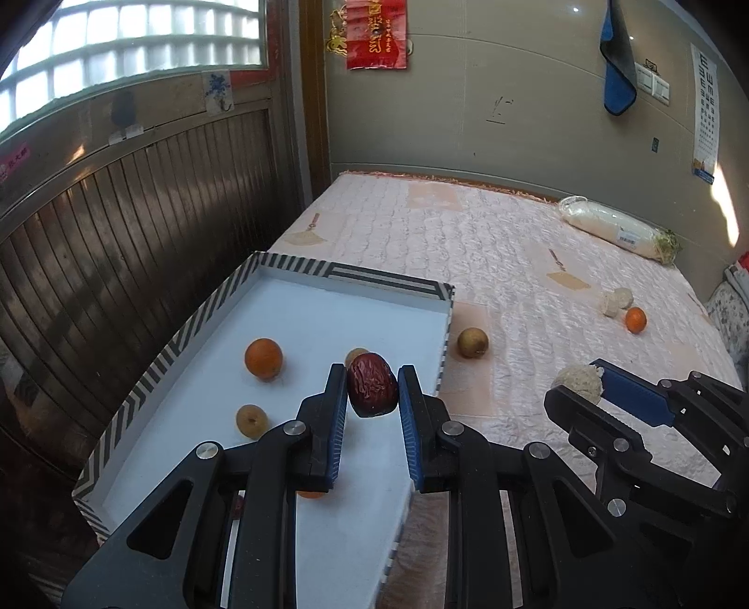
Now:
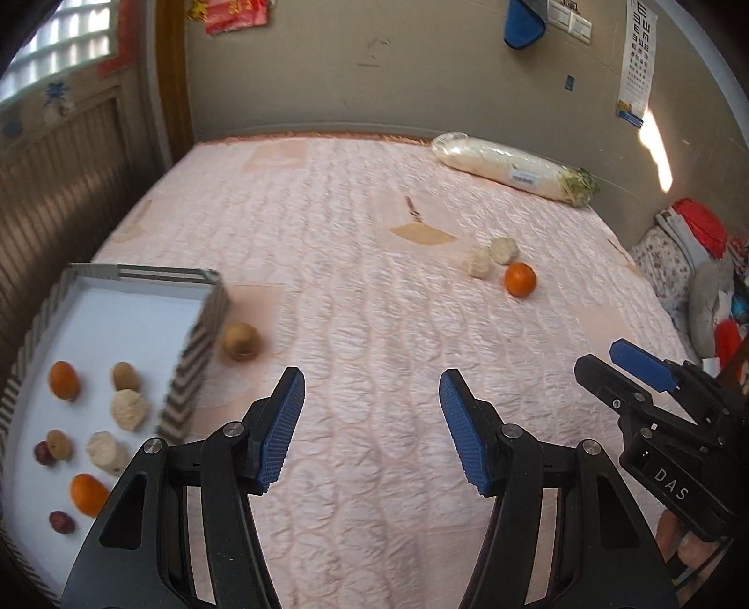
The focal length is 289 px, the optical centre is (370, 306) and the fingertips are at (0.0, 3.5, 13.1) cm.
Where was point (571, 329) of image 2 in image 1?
[666, 358]
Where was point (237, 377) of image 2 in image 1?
[470, 370]
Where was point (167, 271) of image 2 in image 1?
[396, 278]
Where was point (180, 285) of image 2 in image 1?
[406, 292]
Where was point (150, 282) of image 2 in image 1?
[369, 285]
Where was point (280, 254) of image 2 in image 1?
[475, 282]
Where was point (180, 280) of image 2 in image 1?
[409, 288]
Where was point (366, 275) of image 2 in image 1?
[540, 306]
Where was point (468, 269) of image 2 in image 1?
[602, 309]
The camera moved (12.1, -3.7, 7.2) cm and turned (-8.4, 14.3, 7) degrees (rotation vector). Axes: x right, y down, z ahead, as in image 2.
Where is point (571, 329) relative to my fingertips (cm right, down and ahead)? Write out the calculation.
Same point in image 1: (666, 358)
Lens distortion: too large to triangulate
Estimated depth ≈ 24.2 cm
Right of the camera ≈ 20.5 cm
Down from the camera ≈ 2.3 cm
Offset = (right, down, depth) - fingertips = (20.5, 2.3, 24.2) - (0.0, 3.5, 13.1) = (20.5, -1.2, 11.1) cm
Between the fingers? no
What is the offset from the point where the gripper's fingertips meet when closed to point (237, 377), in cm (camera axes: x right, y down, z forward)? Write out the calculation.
Same point in image 1: (470, 370)
Lens distortion: too large to triangulate
Estimated depth ≈ 18.2 cm
Right of the camera ≈ -9.3 cm
Down from the camera ≈ 5.0 cm
Offset = (right, down, depth) - fingertips = (-9.3, 5.0, 18.2) - (0.0, 3.5, 13.1) = (-9.3, 1.5, 5.1) cm
Between the fingers? no
